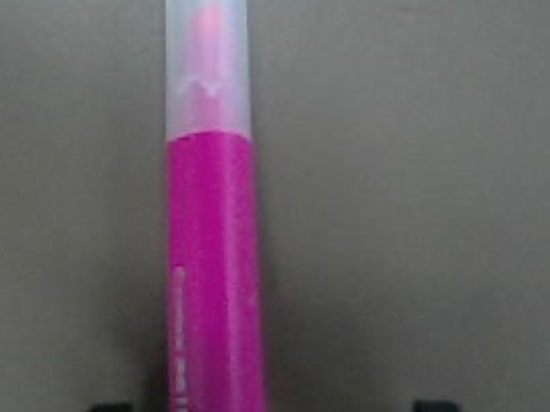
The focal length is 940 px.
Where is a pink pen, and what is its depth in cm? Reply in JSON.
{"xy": [213, 307], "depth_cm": 15.7}
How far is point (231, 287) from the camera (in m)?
0.158
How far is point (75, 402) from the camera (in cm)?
16.3
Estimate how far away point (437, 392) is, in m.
0.165
